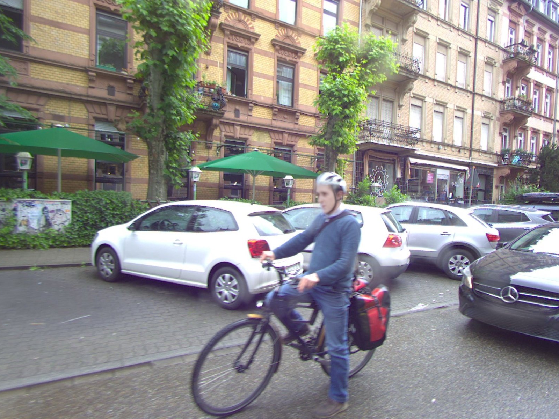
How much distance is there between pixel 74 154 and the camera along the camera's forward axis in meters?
11.5

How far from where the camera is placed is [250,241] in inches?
189

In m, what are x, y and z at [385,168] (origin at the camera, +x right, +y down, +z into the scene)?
(6.13, -2.24, 19.60)

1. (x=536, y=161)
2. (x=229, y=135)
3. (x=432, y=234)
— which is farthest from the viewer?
(x=536, y=161)

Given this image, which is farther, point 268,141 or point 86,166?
point 268,141

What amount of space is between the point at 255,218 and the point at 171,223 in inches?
50.7

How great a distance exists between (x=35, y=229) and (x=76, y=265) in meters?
2.08

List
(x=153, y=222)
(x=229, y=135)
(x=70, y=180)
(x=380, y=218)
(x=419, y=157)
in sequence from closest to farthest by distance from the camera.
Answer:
1. (x=153, y=222)
2. (x=380, y=218)
3. (x=70, y=180)
4. (x=229, y=135)
5. (x=419, y=157)

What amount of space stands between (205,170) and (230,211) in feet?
31.5

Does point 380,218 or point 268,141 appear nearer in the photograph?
point 380,218

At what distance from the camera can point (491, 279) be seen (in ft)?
13.6

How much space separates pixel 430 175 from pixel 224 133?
44.6 ft

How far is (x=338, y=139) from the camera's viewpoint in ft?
38.5

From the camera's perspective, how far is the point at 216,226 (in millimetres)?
4939

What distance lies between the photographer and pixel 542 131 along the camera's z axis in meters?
28.3

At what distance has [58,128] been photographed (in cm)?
995

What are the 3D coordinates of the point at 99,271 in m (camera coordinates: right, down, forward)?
(-3.08, 1.01, 5.96)

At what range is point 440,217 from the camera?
804 centimetres

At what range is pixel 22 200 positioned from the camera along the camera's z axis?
7865 mm

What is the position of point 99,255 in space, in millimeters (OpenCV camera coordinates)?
(-3030, 752, 5891)

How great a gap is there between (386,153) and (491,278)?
607 inches

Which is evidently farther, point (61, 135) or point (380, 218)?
point (61, 135)

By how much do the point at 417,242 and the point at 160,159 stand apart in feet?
24.8
